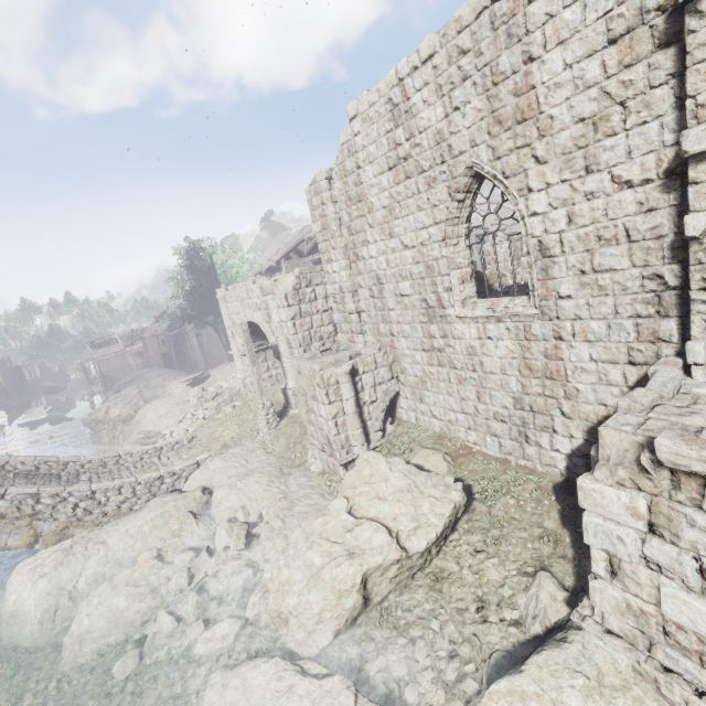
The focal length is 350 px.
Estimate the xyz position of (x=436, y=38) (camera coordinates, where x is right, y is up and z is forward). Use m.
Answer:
(1.73, 6.55, 7.34)

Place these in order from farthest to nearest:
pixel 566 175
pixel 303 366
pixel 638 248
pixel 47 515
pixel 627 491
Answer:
pixel 47 515
pixel 303 366
pixel 566 175
pixel 638 248
pixel 627 491

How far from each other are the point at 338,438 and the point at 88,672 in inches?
308

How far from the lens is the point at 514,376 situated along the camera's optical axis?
319 inches

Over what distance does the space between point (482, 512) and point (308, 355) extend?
22.5ft

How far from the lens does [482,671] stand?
5.48m

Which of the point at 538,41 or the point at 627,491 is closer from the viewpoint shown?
the point at 627,491

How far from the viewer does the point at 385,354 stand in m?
11.3

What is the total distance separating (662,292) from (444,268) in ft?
14.4

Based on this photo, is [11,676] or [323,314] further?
[323,314]

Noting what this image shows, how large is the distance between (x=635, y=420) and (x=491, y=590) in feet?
13.6

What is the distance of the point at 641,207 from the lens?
5.50m

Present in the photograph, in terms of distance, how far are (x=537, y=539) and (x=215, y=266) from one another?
35936mm

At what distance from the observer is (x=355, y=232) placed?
11.1 meters

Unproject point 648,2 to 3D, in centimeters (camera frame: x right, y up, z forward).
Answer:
(403, 478, 482)

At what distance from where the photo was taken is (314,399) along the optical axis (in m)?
10.9

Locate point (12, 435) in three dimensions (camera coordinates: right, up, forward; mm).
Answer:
(-37839, -9138, 39250)

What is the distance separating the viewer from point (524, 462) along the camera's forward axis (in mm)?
8461

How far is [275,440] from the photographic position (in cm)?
1463

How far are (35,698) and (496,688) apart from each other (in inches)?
400

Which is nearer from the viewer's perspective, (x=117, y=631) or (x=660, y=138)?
(x=660, y=138)

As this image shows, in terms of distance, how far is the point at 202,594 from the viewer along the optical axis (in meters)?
8.65

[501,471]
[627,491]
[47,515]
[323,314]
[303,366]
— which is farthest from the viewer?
[323,314]
